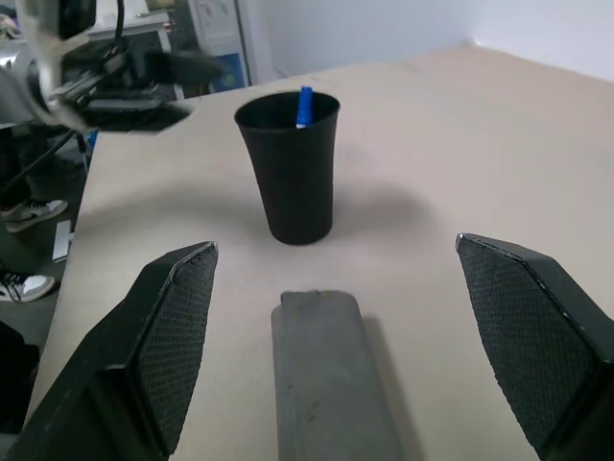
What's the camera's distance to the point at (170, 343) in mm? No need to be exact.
70 mm
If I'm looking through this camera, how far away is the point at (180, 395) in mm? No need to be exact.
74 mm
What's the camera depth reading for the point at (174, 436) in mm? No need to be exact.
70 mm
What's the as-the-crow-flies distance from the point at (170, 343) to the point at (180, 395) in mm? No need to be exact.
13 mm
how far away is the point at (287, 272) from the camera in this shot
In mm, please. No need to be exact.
311 mm
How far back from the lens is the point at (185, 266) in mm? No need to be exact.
80 mm
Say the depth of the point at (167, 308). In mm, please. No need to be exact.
69 mm
